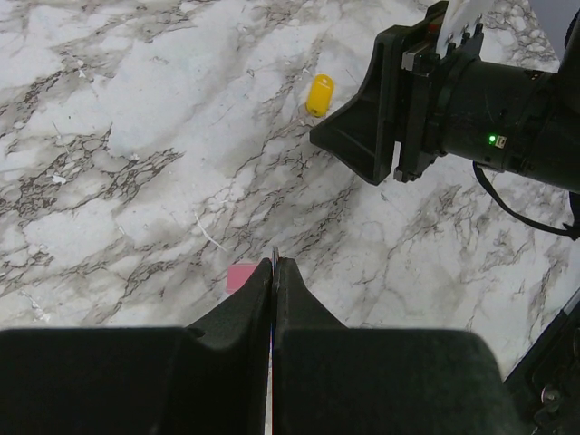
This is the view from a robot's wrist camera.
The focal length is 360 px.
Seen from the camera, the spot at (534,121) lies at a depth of 18.2 cm.
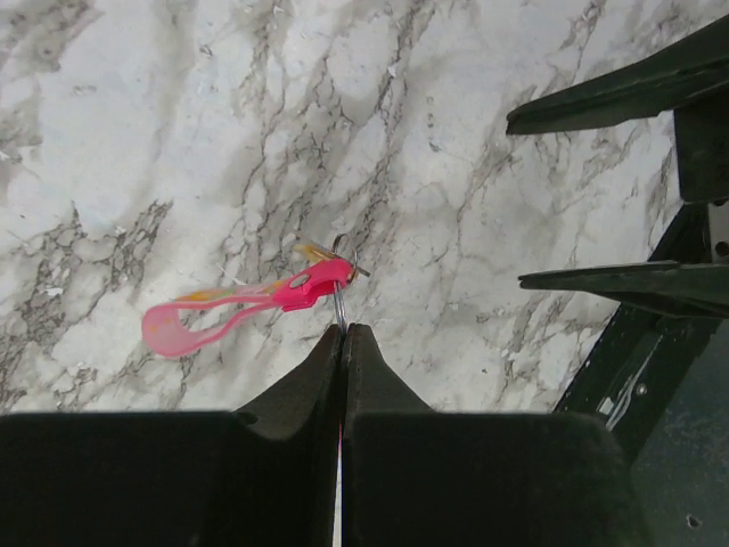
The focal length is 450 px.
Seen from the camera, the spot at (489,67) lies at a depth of 36.2 cm.
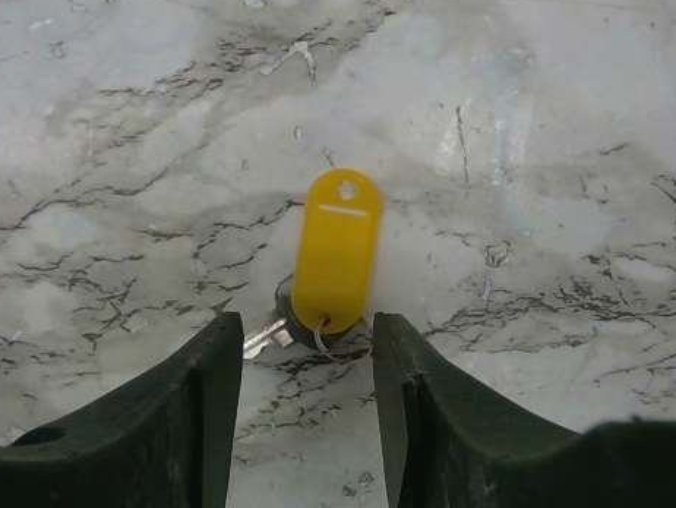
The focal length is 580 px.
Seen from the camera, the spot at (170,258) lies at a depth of 17.6 cm.
